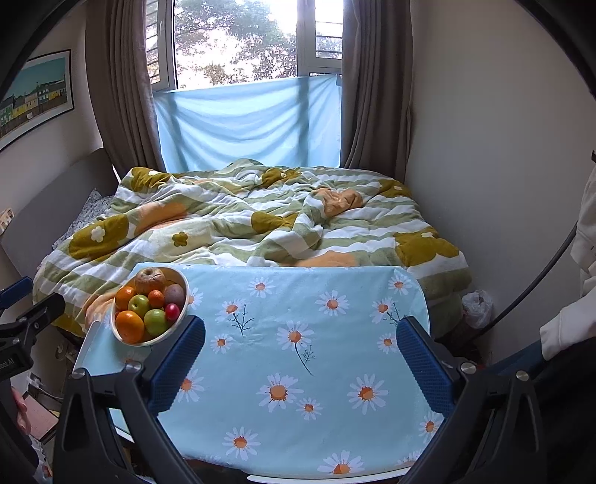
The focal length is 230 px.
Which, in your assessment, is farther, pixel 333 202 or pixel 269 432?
pixel 333 202

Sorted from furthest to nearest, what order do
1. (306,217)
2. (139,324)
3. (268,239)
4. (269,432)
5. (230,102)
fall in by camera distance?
(230,102) → (306,217) → (268,239) → (139,324) → (269,432)

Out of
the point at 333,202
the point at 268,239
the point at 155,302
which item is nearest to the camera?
the point at 155,302

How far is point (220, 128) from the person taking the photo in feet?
4.435

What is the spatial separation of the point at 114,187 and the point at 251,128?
1113 millimetres

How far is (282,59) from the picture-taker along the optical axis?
108.9 centimetres

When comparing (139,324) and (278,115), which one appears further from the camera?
(278,115)

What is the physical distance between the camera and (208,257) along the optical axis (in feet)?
2.484

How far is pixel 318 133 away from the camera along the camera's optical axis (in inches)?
56.47

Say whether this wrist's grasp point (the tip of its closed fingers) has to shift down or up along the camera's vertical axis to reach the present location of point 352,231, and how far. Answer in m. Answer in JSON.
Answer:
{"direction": "up", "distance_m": 0.125}

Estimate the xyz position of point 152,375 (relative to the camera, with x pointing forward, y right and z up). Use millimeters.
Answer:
(63, -54, -45)

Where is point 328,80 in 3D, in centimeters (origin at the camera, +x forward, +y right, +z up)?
(117.5, 19.6, 113.6)

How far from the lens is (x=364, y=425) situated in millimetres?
253

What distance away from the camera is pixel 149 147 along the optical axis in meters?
1.199

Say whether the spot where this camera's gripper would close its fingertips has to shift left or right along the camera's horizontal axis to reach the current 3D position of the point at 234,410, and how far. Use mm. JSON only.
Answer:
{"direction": "left", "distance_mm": 97}

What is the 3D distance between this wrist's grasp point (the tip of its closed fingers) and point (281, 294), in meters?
0.316

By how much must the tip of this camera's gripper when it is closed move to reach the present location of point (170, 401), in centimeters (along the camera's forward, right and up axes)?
(-6.2, -5.3, -2.3)

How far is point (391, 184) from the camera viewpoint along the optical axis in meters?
1.170

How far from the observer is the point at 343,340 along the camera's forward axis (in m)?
0.364

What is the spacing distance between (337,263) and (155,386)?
66.1cm

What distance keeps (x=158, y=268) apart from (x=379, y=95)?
1451mm

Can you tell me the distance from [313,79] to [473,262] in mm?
1403

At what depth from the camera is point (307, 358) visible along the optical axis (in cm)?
34.2

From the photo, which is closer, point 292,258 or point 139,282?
point 139,282

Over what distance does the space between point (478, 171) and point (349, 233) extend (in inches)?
24.81

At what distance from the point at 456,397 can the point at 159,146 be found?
1.759 metres

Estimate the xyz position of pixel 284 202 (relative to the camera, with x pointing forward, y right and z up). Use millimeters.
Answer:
(1051, -64, 242)
